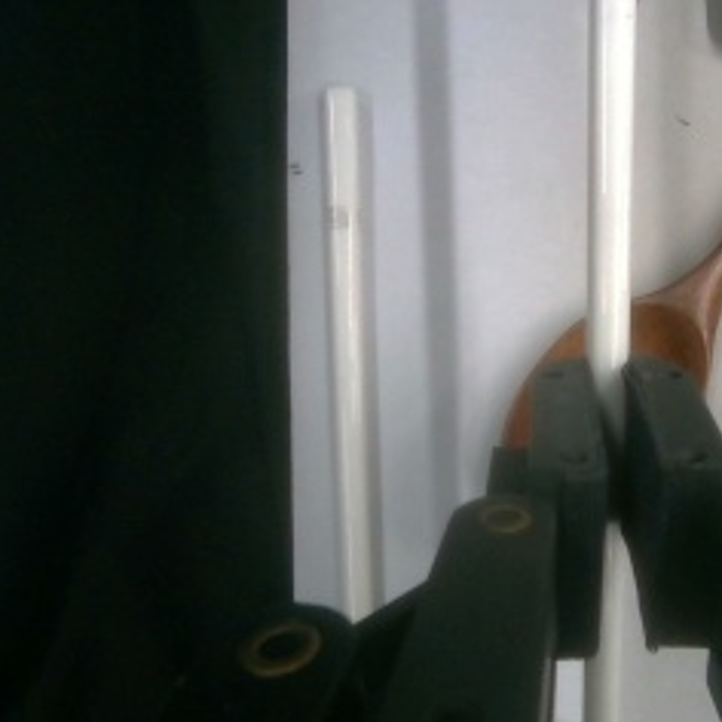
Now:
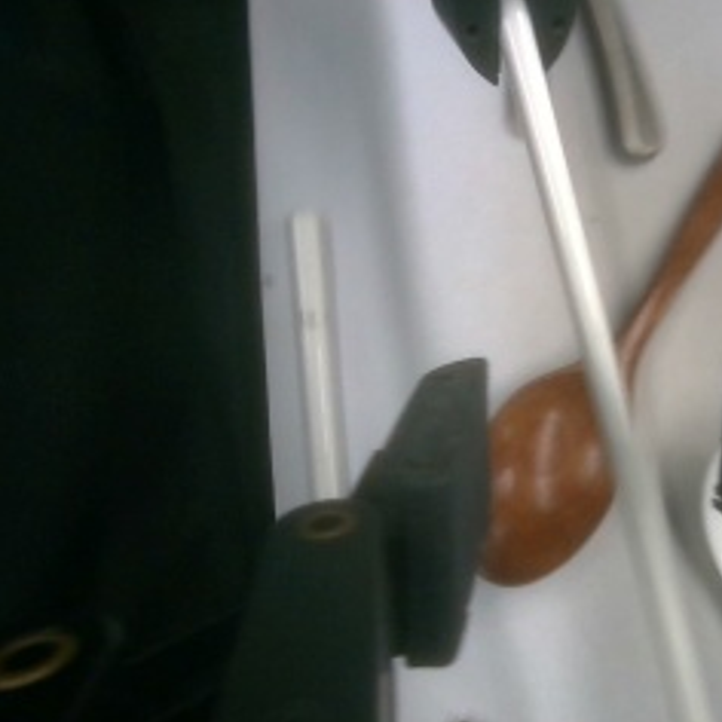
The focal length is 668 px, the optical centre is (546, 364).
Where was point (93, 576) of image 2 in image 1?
[100, 485]
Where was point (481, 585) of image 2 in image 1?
hidden
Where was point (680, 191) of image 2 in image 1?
out of view
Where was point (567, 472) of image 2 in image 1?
hidden
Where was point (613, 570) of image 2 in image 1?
hidden
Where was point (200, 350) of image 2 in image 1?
[218, 244]
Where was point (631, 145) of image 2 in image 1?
out of view
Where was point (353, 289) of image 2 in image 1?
[394, 184]
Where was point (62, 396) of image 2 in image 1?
[65, 285]
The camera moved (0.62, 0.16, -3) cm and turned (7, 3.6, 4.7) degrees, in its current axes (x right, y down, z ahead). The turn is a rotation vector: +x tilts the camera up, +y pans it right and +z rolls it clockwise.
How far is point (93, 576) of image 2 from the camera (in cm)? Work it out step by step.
In image 1: (100, 485)
Lens distortion: small
Without the rotation = (100, 485) rotated by (-7, -3.6, -4.7) degrees = (35, 621)
Shift in x = 35 - 93 = -58 px
Pixels from centre = 35 - 546 = -511 px
Depth = (focal length * move right - pixels from centre * move ahead) / shift = (668 * 0.62 - (-511) * (-3)) / (-58) = (414.16 - 1533) / (-58) = -1118.84 / (-58) = 19.3 cm
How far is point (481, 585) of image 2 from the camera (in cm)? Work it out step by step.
In image 1: hidden, so can't triangulate
Depth by eye ≈ 18.5 cm
